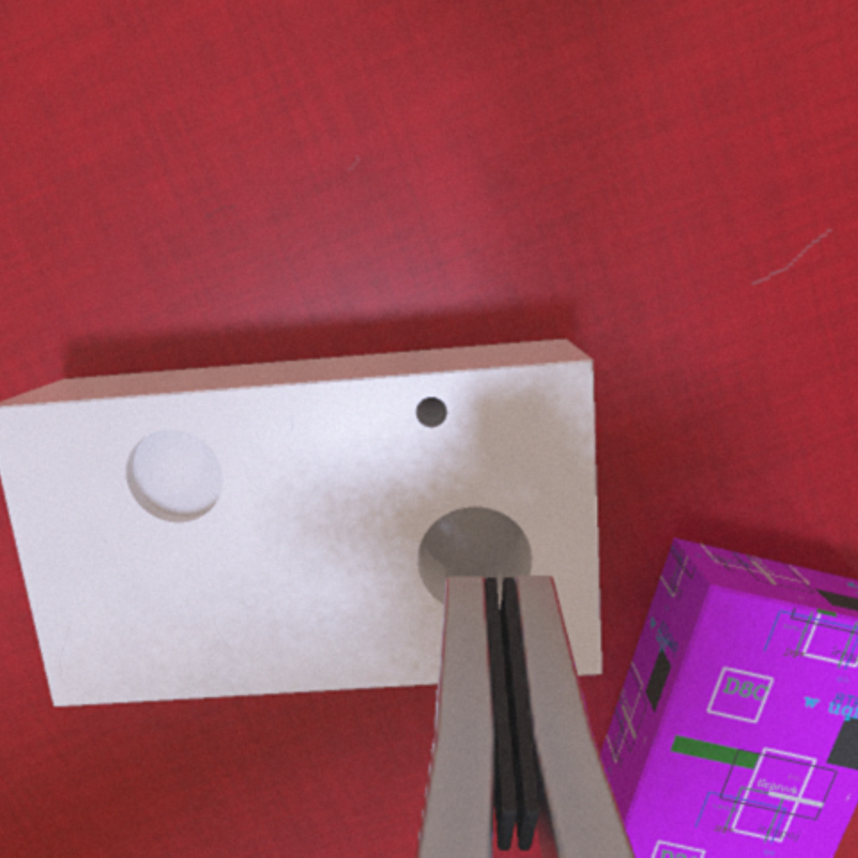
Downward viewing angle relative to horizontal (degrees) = 76
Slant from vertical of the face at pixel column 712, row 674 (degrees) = 90
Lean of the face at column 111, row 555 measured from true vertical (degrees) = 90
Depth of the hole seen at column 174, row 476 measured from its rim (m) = 0.004
